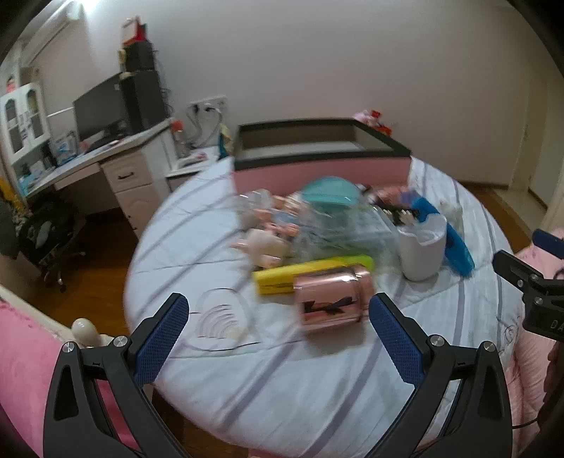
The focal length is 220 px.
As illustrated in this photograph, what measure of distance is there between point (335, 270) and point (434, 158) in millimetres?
2029

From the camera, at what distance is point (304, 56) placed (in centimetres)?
102.6

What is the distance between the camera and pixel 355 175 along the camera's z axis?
293mm

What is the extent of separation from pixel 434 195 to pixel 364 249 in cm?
19.8

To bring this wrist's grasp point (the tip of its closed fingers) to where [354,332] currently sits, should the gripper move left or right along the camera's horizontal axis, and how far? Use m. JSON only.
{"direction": "right", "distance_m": 0.056}

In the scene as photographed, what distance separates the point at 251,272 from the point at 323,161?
177 mm

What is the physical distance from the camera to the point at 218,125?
128.0 centimetres

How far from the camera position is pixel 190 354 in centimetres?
13.2

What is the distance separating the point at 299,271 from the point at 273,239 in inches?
1.60

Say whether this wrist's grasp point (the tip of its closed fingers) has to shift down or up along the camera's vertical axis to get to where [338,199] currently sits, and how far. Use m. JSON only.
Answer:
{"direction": "up", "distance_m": 0.061}

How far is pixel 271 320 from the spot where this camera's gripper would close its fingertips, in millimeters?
39

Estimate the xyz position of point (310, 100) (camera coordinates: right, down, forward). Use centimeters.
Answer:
(21.7, -86.0, 122.5)

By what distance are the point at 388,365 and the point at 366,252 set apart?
104 mm

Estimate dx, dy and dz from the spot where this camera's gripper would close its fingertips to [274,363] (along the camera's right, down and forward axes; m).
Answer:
(-0.001, 0.053, -0.004)

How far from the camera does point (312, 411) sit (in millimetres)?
98

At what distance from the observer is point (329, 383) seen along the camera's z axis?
11.1 cm

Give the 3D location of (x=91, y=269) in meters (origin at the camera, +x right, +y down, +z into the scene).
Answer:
(-1.394, 0.284, 1.172)

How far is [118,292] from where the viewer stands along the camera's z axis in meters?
1.026

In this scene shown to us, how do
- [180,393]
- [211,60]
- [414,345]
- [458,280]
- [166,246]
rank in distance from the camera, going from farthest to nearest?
[211,60] → [166,246] → [458,280] → [180,393] → [414,345]

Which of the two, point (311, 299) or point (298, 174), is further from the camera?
point (298, 174)

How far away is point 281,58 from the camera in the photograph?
1034mm

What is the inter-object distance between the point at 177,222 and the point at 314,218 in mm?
178

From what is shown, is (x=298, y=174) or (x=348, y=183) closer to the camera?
(x=348, y=183)

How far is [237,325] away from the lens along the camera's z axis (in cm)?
15.1

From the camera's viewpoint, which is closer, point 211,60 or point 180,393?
point 180,393

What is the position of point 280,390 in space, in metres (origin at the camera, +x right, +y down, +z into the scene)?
(0.002, 0.101, 0.112)

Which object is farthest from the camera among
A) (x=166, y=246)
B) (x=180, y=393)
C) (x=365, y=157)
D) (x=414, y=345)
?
(x=365, y=157)
